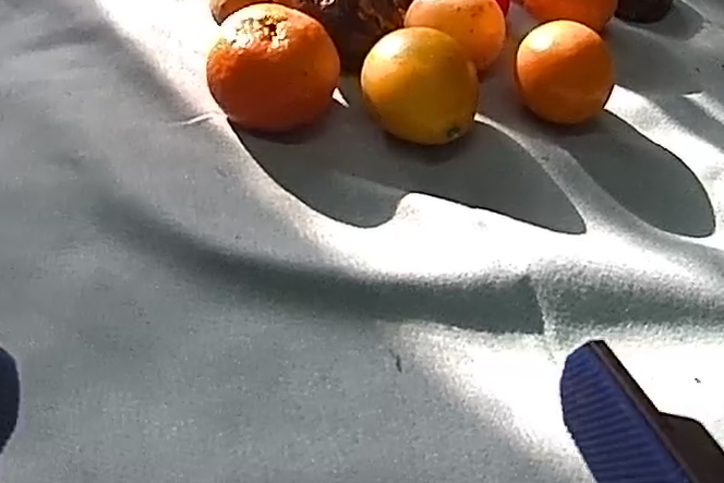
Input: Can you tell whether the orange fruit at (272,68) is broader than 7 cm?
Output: no
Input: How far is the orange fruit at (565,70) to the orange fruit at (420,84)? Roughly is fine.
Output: roughly 6 cm
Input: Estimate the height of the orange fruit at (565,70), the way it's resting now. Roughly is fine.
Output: roughly 3 cm
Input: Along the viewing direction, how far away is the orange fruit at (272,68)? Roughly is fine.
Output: roughly 21 cm
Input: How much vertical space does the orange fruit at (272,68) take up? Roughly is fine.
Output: roughly 3 cm
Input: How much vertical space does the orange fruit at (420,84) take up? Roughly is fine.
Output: roughly 3 cm
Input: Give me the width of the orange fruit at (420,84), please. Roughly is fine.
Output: roughly 4 cm
